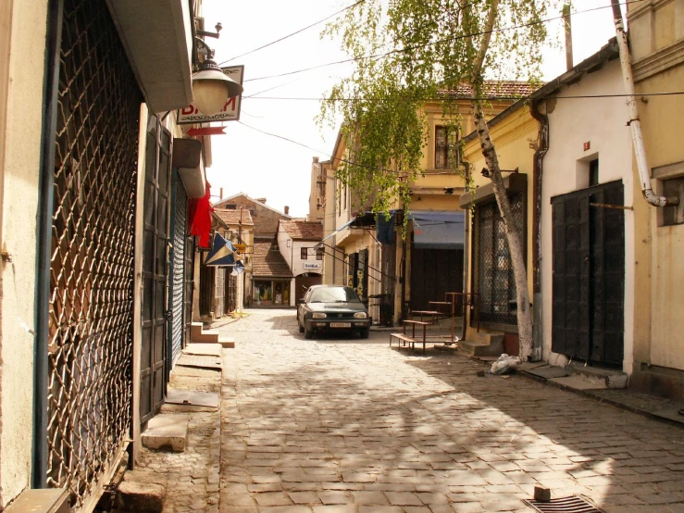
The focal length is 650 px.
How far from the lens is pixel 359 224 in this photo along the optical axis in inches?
928

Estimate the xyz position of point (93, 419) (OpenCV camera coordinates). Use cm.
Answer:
(-131, 86, 343)

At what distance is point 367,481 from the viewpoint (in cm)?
495

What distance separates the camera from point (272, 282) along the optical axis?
175ft

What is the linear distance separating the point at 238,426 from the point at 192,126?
268 inches

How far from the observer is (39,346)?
7.88 feet

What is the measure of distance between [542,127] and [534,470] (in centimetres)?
765

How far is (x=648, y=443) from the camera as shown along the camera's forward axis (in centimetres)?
615

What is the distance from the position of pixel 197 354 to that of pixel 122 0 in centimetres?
945

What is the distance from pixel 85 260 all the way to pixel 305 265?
160 ft

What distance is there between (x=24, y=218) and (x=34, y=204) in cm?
12

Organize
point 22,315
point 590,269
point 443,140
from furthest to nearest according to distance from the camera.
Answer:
1. point 443,140
2. point 590,269
3. point 22,315

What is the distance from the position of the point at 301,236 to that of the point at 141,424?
4596 cm

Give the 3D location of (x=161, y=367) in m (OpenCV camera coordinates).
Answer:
(-1.87, 1.14, 6.71)

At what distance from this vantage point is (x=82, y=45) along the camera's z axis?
10.1 feet

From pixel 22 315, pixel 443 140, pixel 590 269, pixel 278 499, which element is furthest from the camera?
pixel 443 140

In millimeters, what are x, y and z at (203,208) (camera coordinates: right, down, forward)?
(-2848, -978, 13305)

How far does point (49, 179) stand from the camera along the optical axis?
2.40 meters

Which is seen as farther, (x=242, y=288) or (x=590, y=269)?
(x=242, y=288)

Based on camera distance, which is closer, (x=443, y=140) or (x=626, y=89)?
(x=626, y=89)

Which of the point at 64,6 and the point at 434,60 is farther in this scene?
the point at 434,60

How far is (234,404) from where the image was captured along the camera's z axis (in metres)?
8.03

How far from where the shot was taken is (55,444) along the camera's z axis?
9.09 ft
